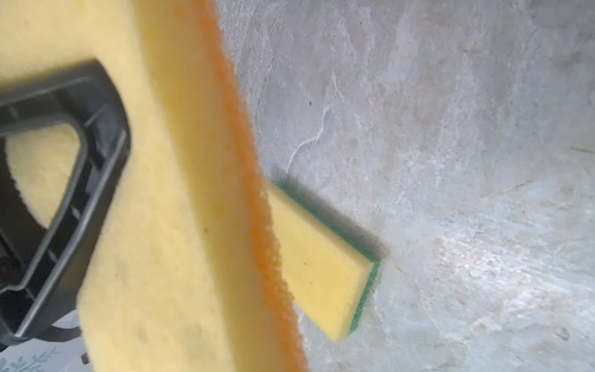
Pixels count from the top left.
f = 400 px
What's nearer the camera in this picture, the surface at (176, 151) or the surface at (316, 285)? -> Going with the surface at (176, 151).
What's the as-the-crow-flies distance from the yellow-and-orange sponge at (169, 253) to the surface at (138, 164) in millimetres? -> The distance is about 18 millimetres.
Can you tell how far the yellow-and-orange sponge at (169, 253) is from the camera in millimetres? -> Its depth is about 80 millimetres.
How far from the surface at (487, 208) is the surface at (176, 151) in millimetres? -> Roughly 190 millimetres.
